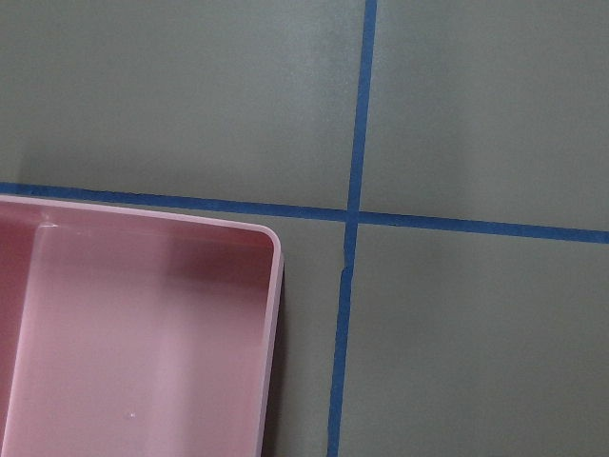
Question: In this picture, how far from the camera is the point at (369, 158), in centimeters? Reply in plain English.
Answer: The point at (369, 158) lies at roughly 38.0 centimetres from the camera.

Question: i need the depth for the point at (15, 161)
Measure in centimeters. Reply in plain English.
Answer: The range from the camera to the point at (15, 161) is 40.1 centimetres.

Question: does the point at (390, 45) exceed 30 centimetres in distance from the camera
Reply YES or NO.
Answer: YES.

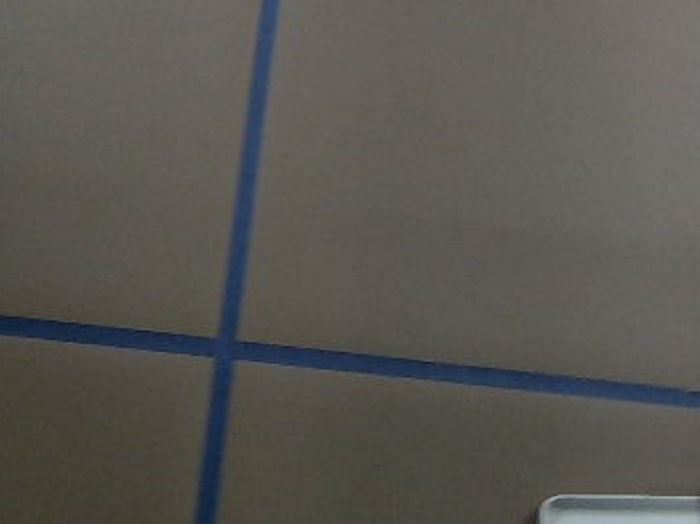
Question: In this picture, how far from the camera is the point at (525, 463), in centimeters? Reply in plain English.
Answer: The point at (525, 463) lies at roughly 44.5 centimetres from the camera.

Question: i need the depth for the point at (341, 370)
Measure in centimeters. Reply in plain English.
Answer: The range from the camera to the point at (341, 370) is 45.7 centimetres.

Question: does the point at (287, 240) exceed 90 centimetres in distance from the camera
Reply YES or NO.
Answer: NO.

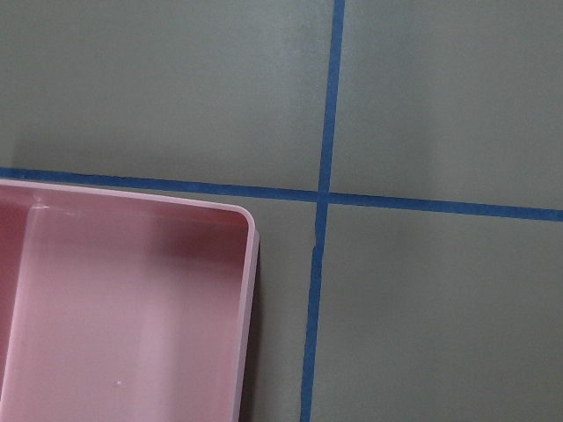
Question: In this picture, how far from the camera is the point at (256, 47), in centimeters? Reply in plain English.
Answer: The point at (256, 47) lies at roughly 38.9 centimetres from the camera.

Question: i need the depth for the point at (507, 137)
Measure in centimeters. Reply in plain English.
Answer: The range from the camera to the point at (507, 137) is 36.7 centimetres.

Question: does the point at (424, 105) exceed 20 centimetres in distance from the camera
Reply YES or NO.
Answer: YES.

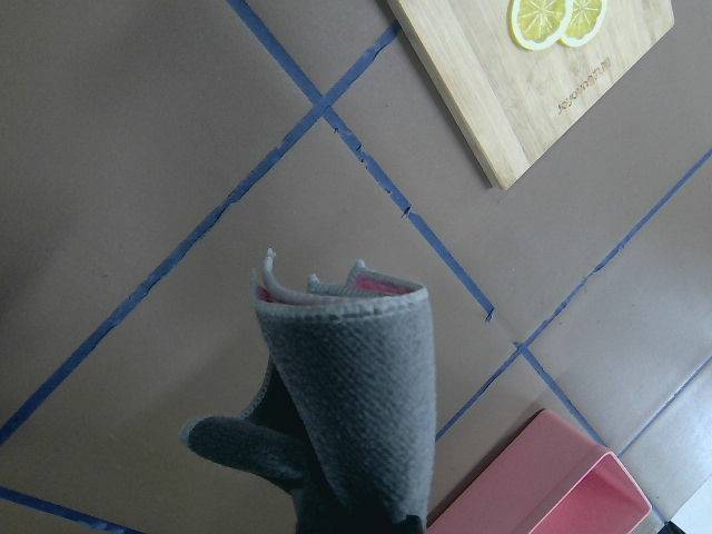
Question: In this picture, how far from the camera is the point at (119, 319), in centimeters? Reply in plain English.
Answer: The point at (119, 319) lies at roughly 39.3 centimetres from the camera.

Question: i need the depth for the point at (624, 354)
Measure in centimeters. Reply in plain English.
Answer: The range from the camera to the point at (624, 354) is 73.9 centimetres.

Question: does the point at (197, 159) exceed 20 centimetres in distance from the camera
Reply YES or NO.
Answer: YES.

